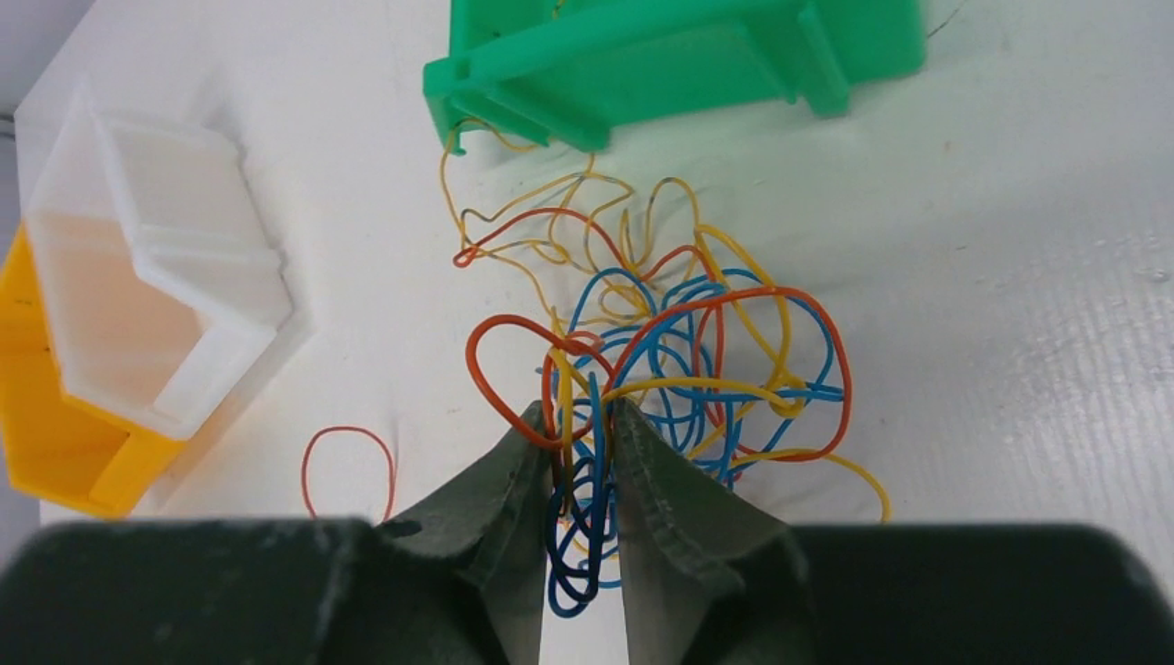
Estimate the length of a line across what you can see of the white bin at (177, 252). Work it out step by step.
True size ~ 18.1 cm
Edge pixels: (95, 406), (213, 131)
Size in pixels = sqrt((213 - 95)**2 + (406 - 131)**2) = 299 px
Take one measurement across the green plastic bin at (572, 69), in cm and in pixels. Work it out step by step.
True size ~ 14.4 cm
Edge pixels: (424, 75), (899, 75)
Size in pixels = 899 - 424 = 475 px
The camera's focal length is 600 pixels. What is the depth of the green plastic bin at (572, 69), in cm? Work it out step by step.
Depth = focal length * true size / size in pixels = 600 * 14.4 / 475 = 18.2 cm
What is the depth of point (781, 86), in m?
0.162
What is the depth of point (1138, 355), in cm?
15.1
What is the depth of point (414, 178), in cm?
30.1
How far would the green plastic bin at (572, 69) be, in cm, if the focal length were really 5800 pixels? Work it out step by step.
Depth = focal length * true size / size in pixels = 5800 * 14.4 / 475 = 175.8 cm
